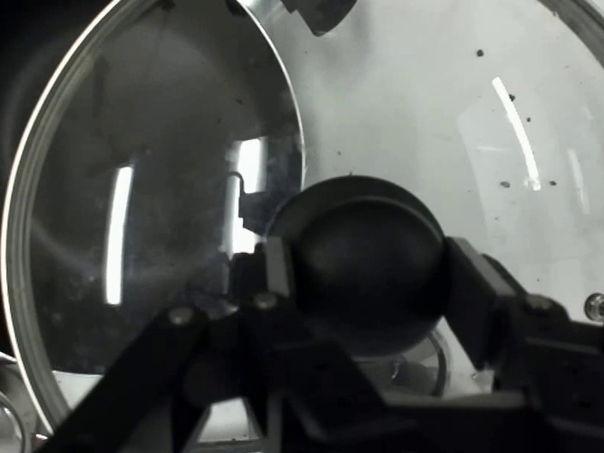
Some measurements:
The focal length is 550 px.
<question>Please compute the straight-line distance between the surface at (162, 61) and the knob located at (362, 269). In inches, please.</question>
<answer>Approximately 4.7in.</answer>
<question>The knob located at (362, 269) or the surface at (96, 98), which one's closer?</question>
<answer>The knob located at (362, 269).</answer>
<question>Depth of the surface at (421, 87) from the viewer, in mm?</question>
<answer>Approximately 395mm.</answer>
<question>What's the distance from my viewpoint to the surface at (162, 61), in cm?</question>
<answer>Approximately 21.3cm.</answer>
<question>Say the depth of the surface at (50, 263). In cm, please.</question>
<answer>Approximately 21.1cm.</answer>
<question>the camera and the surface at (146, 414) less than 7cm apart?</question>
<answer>Nope.</answer>
